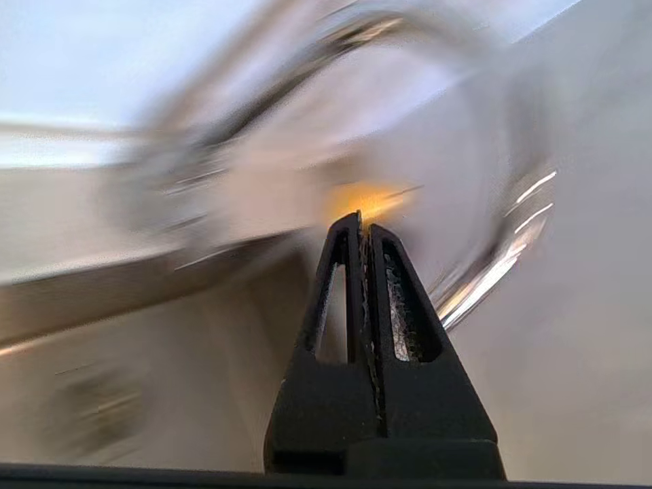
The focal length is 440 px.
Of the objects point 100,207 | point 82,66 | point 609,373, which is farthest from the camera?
point 609,373

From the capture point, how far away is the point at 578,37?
51.9 cm

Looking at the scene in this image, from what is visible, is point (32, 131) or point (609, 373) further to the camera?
point (609, 373)

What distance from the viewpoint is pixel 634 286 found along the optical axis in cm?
51.3

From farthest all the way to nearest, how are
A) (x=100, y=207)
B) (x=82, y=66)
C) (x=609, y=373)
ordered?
(x=609, y=373) > (x=100, y=207) > (x=82, y=66)

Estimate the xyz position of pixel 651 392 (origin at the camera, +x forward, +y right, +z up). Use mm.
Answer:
(513, 378, -172)

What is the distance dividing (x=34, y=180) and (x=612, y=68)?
601 millimetres

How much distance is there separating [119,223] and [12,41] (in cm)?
19.0

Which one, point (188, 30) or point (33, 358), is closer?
point (188, 30)

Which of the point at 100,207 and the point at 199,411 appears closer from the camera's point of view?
the point at 100,207

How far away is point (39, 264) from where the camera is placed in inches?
12.93

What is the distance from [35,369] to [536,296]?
1.978ft

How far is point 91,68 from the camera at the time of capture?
26.3 cm

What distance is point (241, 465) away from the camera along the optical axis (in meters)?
0.61

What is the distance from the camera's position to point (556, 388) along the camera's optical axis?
1.881 ft

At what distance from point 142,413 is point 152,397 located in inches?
0.89

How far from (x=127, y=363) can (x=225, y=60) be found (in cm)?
40.5

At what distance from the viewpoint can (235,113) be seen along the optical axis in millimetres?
371

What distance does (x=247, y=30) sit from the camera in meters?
0.30

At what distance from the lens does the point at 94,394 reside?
1.650 ft

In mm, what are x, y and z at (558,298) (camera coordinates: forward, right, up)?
(561, 294, -68)

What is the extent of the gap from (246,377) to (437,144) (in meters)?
0.44

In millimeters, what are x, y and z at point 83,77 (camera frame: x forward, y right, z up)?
(267, -149, 102)
